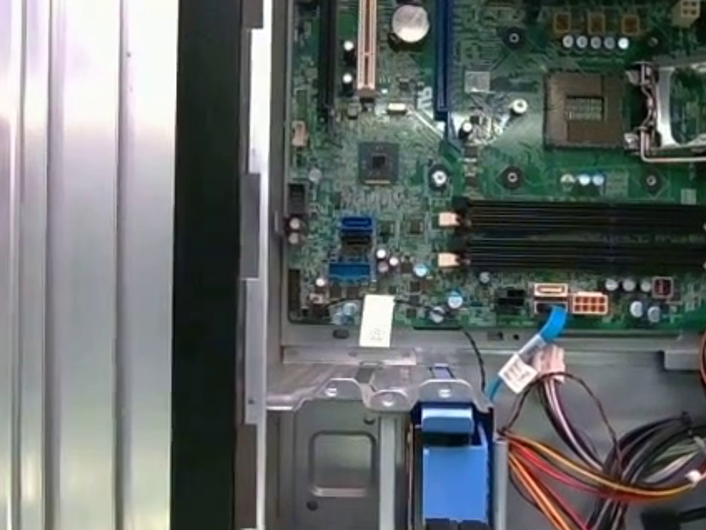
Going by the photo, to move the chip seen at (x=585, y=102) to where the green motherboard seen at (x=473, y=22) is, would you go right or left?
Left
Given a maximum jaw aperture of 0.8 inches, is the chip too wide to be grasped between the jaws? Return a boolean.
True
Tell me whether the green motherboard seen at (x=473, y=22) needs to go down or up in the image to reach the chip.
Down
